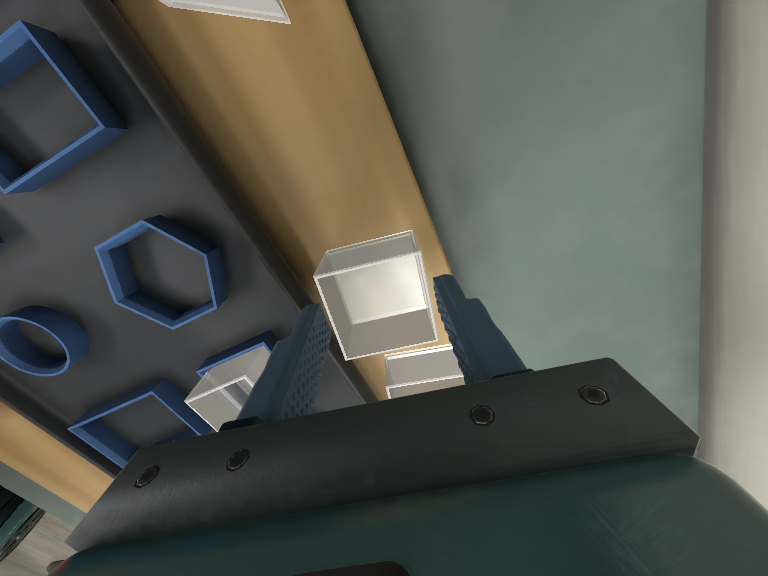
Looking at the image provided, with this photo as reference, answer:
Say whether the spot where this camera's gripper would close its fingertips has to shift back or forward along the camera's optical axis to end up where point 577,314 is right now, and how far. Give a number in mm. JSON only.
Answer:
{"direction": "forward", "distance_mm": 53}

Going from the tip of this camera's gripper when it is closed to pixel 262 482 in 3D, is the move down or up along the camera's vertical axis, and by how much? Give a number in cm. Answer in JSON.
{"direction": "down", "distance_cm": 2.7}

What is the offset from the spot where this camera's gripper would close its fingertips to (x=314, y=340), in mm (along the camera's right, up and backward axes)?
(-29, -14, 24)

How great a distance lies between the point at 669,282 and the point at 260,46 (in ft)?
0.916

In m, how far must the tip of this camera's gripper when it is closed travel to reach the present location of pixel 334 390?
0.090

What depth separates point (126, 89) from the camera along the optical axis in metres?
0.128

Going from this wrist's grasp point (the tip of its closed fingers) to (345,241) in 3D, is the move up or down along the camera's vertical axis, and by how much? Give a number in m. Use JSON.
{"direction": "up", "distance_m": 0.037}

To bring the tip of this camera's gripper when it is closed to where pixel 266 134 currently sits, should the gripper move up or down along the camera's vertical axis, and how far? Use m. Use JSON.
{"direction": "up", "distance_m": 0.087}

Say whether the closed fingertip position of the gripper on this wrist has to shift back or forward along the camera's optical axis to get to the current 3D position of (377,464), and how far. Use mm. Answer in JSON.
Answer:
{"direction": "back", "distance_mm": 101}

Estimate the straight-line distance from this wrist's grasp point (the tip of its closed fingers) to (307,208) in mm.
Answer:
68

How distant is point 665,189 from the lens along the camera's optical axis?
0.169 m

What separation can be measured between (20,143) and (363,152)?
0.531ft

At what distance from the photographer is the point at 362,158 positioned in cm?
15.1

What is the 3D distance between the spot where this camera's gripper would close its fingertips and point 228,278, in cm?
9.1

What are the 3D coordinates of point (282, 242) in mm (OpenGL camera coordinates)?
(-60, 27, -169)

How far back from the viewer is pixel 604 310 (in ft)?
0.669

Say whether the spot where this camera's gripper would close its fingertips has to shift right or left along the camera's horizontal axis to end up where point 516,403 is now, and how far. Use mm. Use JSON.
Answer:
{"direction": "right", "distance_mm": 28}

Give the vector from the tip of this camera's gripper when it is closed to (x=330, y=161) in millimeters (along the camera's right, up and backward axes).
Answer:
(-26, 76, 1)

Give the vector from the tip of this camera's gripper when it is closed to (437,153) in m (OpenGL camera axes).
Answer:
(0.032, 0.084, -0.006)

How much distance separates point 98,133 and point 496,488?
0.621ft
